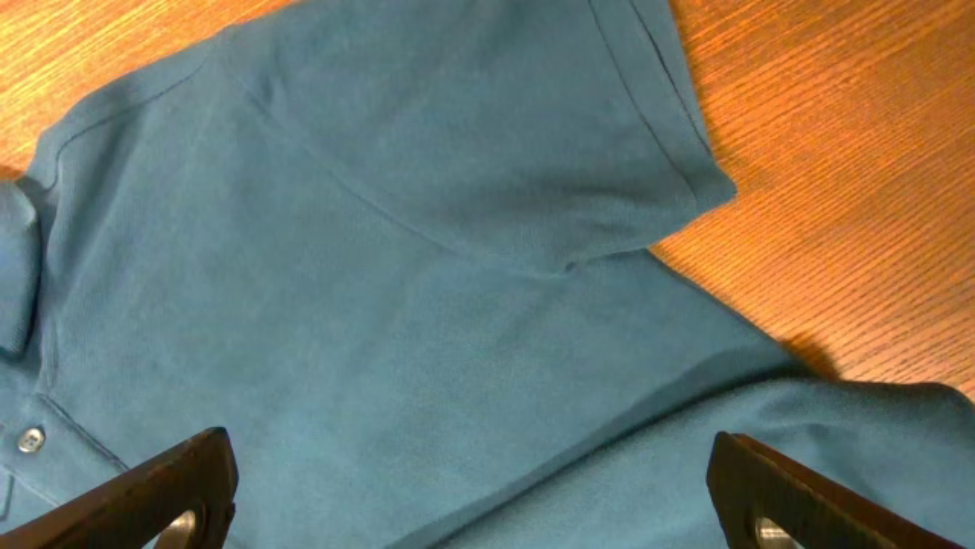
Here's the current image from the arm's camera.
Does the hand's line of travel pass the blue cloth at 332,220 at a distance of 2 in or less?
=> no
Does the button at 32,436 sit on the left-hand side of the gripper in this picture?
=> yes
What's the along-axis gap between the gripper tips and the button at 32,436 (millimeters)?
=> The button at 32,436 is 124 mm ahead.
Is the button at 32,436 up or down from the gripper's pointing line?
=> It's down in the gripper's frame.
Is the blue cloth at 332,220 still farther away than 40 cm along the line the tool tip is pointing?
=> no
